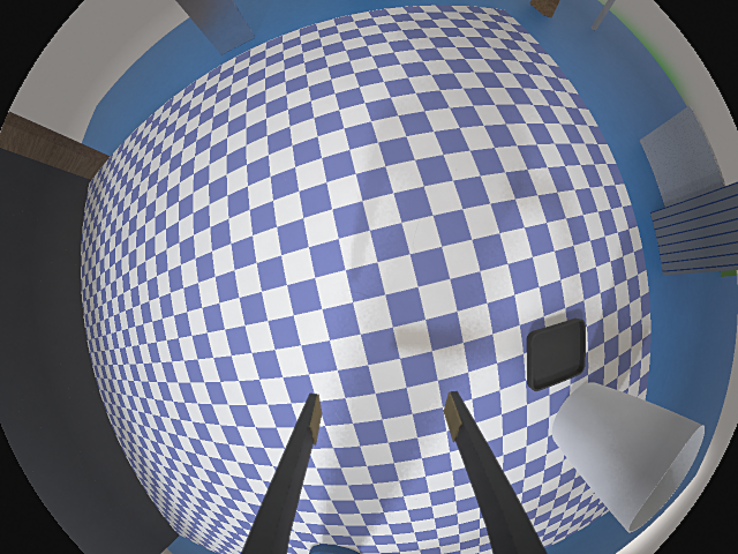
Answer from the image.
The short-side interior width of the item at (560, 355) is 5.8 cm.
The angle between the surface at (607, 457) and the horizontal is 88°.
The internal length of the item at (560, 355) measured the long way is 7.0 cm.
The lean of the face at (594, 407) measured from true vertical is 4°.
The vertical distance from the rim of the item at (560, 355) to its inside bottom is 0.8 cm.
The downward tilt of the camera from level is 83°.
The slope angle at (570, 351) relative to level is 0°.
